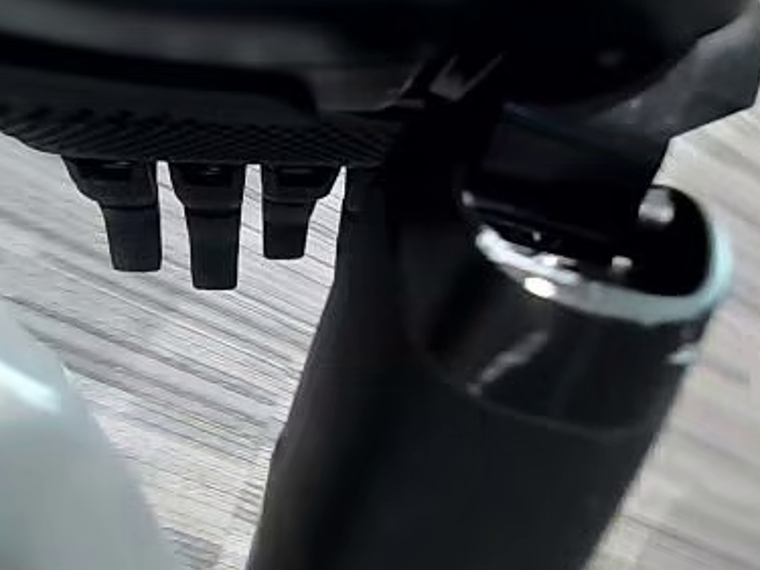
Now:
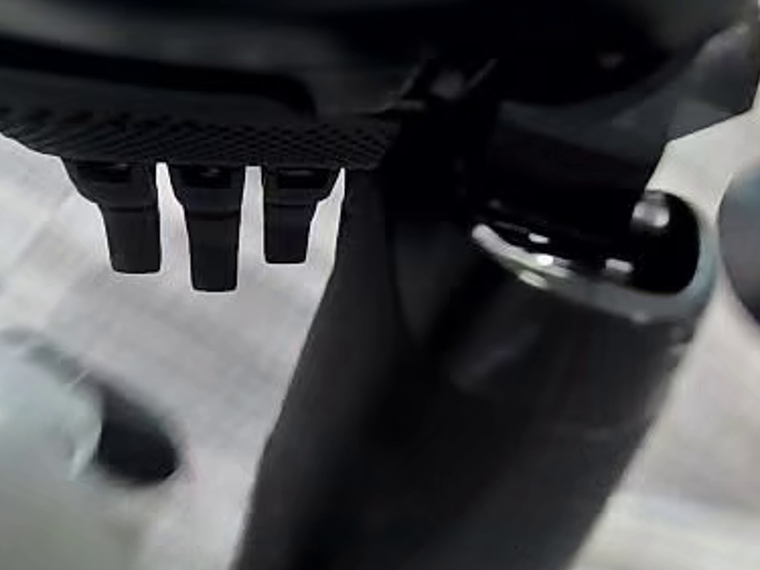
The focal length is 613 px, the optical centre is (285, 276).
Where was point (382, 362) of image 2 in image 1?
on the gripper
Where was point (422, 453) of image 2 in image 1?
on the gripper
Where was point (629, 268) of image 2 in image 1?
on the gripper
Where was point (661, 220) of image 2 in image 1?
on the gripper
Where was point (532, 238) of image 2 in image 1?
on the gripper
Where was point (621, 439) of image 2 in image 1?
on the gripper
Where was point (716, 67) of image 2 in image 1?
on the gripper
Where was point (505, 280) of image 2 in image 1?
on the gripper
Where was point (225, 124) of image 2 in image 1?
on the gripper
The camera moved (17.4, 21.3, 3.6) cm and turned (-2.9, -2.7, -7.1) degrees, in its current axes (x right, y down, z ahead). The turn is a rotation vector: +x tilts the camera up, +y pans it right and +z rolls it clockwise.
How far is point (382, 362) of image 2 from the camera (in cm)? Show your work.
Match in image 1: it moves with the camera, so can't triangulate
Estimated depth ~ 7.2 cm
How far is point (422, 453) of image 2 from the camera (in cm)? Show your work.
Match in image 1: it moves with the camera, so can't triangulate
Estimated depth ~ 7.3 cm
